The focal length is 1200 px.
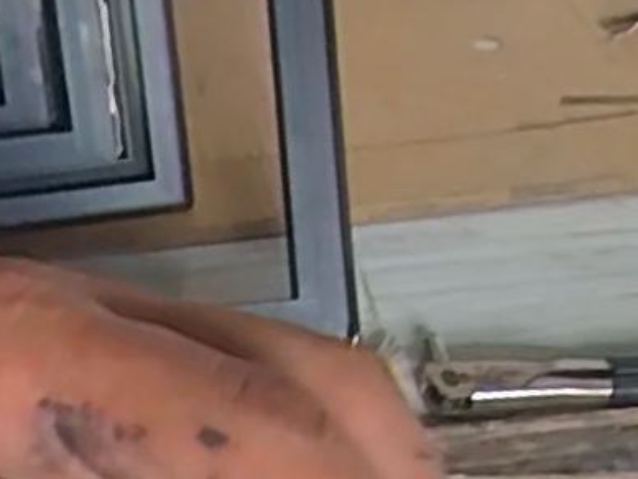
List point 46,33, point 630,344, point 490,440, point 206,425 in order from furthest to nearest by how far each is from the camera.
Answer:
point 46,33
point 630,344
point 490,440
point 206,425

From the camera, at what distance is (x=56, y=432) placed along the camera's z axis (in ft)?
0.502

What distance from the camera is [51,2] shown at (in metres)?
1.052

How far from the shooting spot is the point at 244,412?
14.7 cm

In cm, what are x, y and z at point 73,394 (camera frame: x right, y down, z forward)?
(-3.1, 2.0, 15.2)

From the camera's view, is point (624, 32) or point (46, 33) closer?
point (46, 33)

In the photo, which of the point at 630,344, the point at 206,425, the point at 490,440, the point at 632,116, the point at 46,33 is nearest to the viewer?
the point at 206,425

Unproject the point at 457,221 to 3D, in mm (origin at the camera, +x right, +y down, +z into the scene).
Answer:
(124, -16, 1069)

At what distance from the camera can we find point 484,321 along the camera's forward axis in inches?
38.74

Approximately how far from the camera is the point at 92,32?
1.033 meters

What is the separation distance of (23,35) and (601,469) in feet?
2.074

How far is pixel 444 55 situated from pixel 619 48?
0.648 ft

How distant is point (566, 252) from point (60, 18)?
48.3cm

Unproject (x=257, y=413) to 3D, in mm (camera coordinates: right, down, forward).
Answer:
(-8, 22, 147)

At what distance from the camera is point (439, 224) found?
1.066 m

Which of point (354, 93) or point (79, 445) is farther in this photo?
point (354, 93)

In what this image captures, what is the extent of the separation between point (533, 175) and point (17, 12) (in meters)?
0.494

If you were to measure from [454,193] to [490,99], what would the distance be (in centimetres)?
13.1

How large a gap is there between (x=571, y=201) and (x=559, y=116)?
5.44 inches

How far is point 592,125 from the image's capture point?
1.192 m

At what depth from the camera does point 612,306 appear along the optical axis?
1.000m

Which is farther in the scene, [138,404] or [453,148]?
[453,148]

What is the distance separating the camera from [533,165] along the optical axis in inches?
44.57
